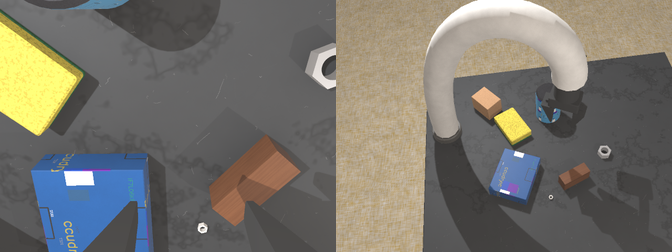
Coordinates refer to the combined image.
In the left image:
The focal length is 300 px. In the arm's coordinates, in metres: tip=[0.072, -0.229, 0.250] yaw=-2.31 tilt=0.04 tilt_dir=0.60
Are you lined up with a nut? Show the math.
Nut: at (317, 63)
Where the gripper would land: (186, 109)
Error right in the image ≈ 0.106 m
Error up in the image ≈ 0.047 m
Image right, in the arm's axes = (cos(yaw), sin(yaw)) = (cos(-2.31), sin(-2.31)) = (-0.674, -0.739)
Image up, in the arm's axes = (-sin(yaw), cos(yaw)) = (0.739, -0.674)
Move = error right * image right + error up * image up = 0.106 * (-0.674, -0.739) + 0.047 * (0.739, -0.674) = (-0.037, -0.110) m
Goal = tip + move = (0.072, -0.229) + (-0.037, -0.110) = (0.035, -0.339) m
Distance to move = sqrt((-0.037)^2 + (-0.110)^2) = 0.116 m
Lined up (within 0.02 m)? 0.116 >= 0.02, so no
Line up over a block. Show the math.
Block: at (252, 179)
Where the gripper would land: (186, 109)
Error right in the image ≈ 0.059 m
Error up in the image ≈ -0.053 m
Image right, in the arm's axes = (cos(yaw), sin(yaw)) = (cos(-2.31), sin(-2.31)) = (-0.674, -0.739)
Image up, in the arm's axes = (-sin(yaw), cos(yaw)) = (0.739, -0.674)
Move = error right * image right + error up * image up = 0.059 * (-0.674, -0.739) + (-0.053) * (0.739, -0.674) = (-0.079, -0.008) m
Goal = tip + move = (0.072, -0.229) + (-0.079, -0.008) = (-0.007, -0.237) m
Distance to move = sqrt((-0.079)^2 + (-0.008)^2) = 0.079 m
Lined up before moving (within 0.02 m)? 0.079 >= 0.02, so no
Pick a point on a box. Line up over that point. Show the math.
Box: at (91, 197)
Where the gripper would land: (186, 109)
Error right in the image ≈ -0.089 m
Error up in the image ≈ -0.077 m
Image right, in the arm's axes = (cos(yaw), sin(yaw)) = (cos(-2.31), sin(-2.31)) = (-0.674, -0.739)
Image up, in the arm's axes = (-sin(yaw), cos(yaw)) = (0.739, -0.674)
Move = error right * image right + error up * image up = -0.089 * (-0.674, -0.739) + (-0.077) * (0.739, -0.674) = (0.003, 0.118) m
Goal = tip + move = (0.072, -0.229) + (0.003, 0.118) = (0.075, -0.111) m
Distance to move = sqrt(0.003^2 + 0.118^2) = 0.118 m
Lined up before moving (within 0.02 m)? 0.118 >= 0.02, so no
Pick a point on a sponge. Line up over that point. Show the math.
Sponge: at (33, 77)
Where the gripper would land: (186, 109)
Error right in the image ≈ -0.130 m
Error up in the image ≈ 0.036 m
Image right, in the arm's axes = (cos(yaw), sin(yaw)) = (cos(-2.31), sin(-2.31)) = (-0.674, -0.739)
Image up, in the arm's axes = (-sin(yaw), cos(yaw)) = (0.739, -0.674)
Move = error right * image right + error up * image up = -0.130 * (-0.674, -0.739) + 0.036 * (0.739, -0.674) = (0.114, 0.072) m
Goal = tip + move = (0.072, -0.229) + (0.114, 0.072) = (0.186, -0.157) m
Distance to move = sqrt(0.114^2 + 0.072^2) = 0.135 m
Lined up before moving (within 0.02 m)? 0.135 >= 0.02, so no
